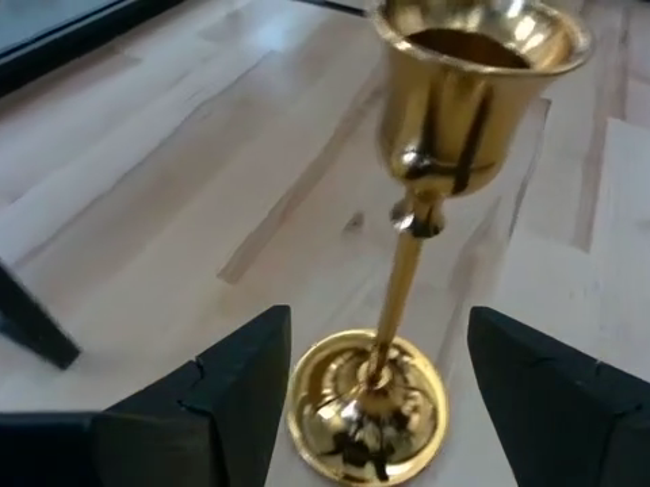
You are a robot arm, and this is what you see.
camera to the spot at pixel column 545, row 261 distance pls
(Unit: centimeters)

24.1 cm.

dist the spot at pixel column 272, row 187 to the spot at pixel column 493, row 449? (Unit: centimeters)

18.5 cm.

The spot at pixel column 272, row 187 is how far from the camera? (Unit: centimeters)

27.5 cm.

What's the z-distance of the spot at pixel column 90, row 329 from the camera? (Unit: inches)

8.2 in.

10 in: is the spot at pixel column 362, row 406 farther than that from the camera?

No.

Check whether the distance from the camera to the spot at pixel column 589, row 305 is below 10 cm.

No.

